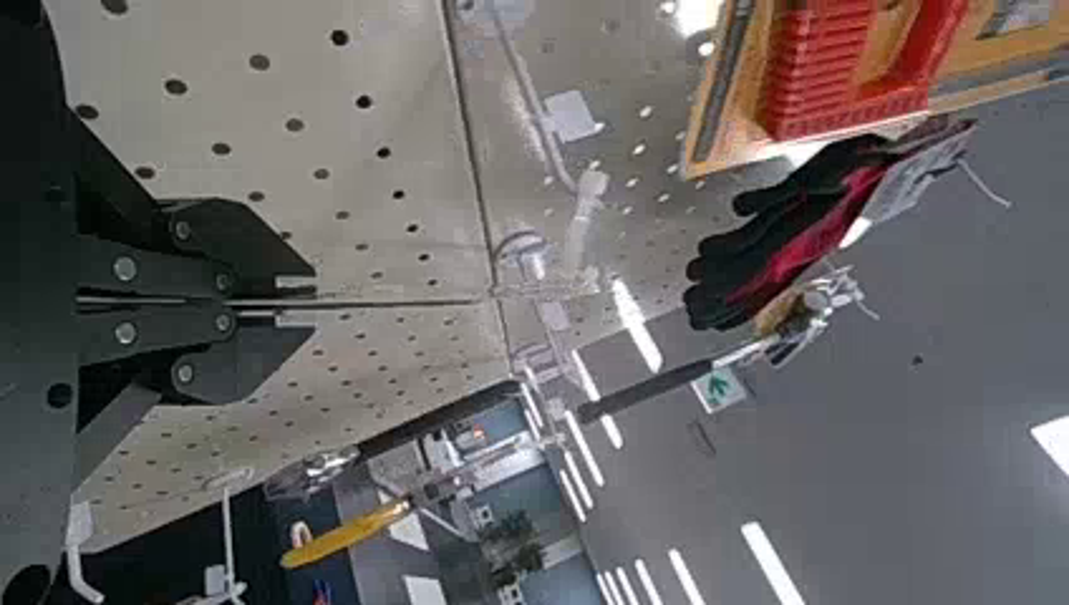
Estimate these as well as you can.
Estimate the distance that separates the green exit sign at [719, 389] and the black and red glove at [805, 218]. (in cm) around 267.3 centimeters
